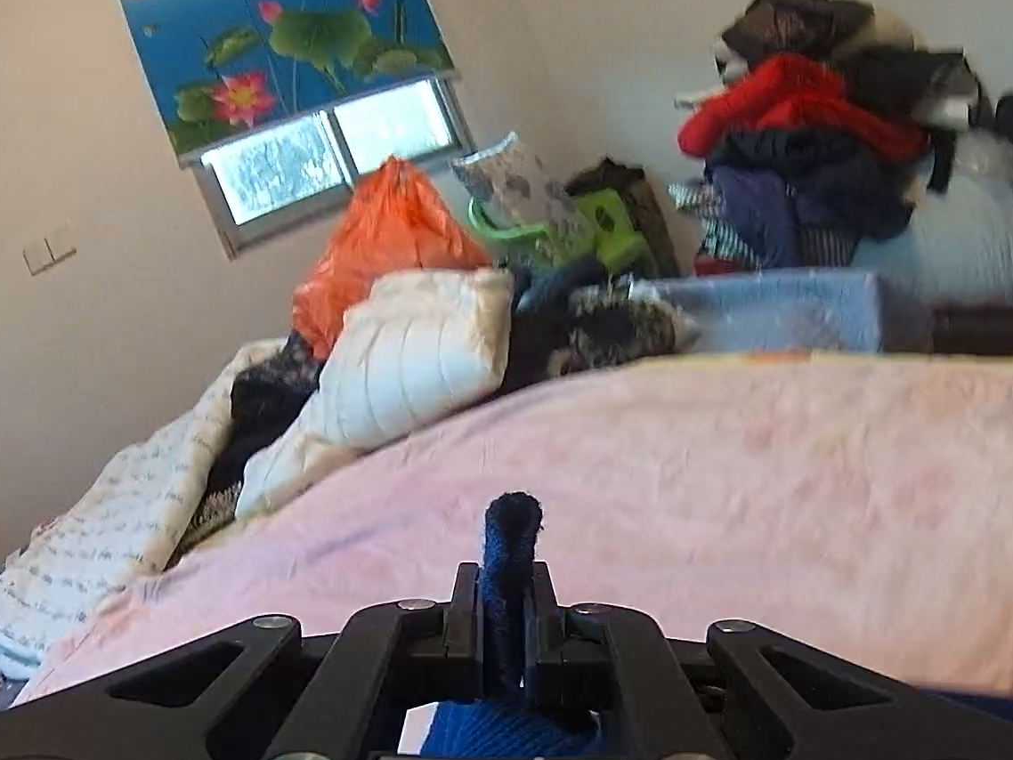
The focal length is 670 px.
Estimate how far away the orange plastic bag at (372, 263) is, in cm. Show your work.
Actual size ≈ 37.0 cm
Edges: (293, 326), (445, 206)
Apparent size = √((445 − 293)² + (326 − 206)²) = 194 px
Depth = focal length × actual size / apparent size = 670 × 37.0 / 194 = 127.8 cm
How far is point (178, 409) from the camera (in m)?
2.06
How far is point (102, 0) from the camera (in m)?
1.70
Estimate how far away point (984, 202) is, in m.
1.30
